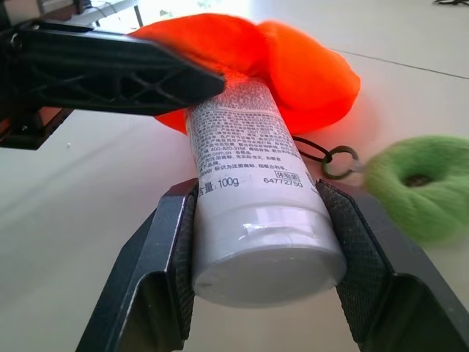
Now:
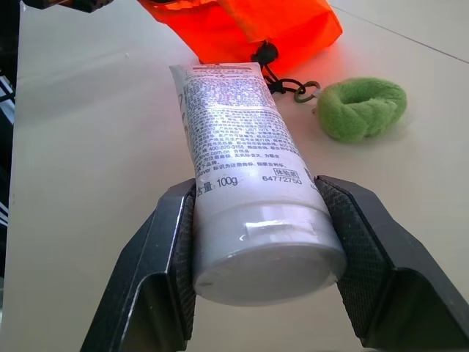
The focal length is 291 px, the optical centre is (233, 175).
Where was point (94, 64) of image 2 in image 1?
[26, 167]
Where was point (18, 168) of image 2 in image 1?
out of view
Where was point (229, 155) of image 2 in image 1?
moved
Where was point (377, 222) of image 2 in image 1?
on the gripper
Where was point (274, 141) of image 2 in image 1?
moved
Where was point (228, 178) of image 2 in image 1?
moved
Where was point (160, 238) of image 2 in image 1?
on the gripper
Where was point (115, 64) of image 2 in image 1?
[53, 161]
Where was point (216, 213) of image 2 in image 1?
moved
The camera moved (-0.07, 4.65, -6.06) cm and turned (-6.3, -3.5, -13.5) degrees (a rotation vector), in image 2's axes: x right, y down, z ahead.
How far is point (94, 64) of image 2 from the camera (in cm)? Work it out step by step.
Match in image 1: (26, 167)
Lens distortion: small
With the camera's turn undone = (26, 167) rotated by (6.3, 3.5, 13.5) degrees = (59, 91)
Parallax in x = 59 - 94 = -35 px
Pixels from centre = 59 - 233 = -174 px
Depth = (focal length × move right - pixels from centre × move ahead) / parallax = (291 × (-0.07) - (-174) × (-6.06)) / (-35) = (-20.37 - 1054.44) / (-35) = -1074.81 / (-35) = 30.7 cm
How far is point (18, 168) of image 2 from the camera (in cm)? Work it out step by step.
Match in image 1: out of view, so can't triangulate
Depth ≈ 20.5 cm
